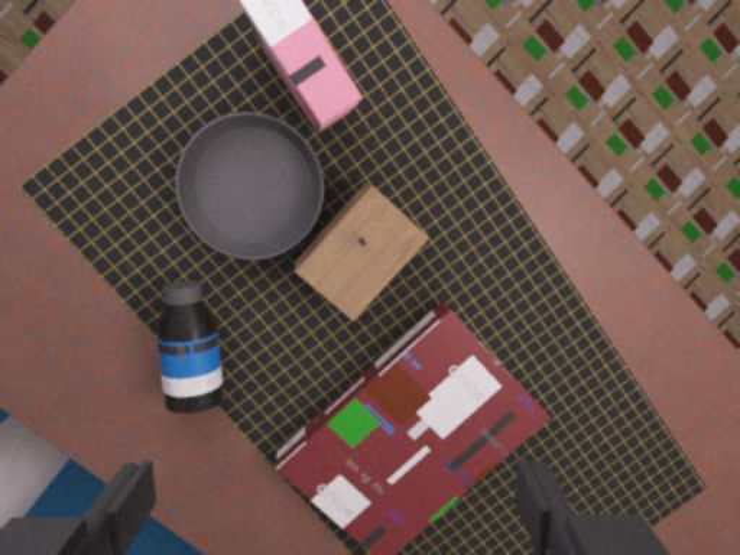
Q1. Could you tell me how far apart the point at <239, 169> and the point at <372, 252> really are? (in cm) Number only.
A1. 13.2

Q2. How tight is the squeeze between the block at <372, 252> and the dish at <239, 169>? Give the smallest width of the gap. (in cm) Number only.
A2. 1.1

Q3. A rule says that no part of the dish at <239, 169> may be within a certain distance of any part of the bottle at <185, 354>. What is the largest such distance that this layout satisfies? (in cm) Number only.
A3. 3.3

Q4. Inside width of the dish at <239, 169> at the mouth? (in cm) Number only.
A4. 11.2

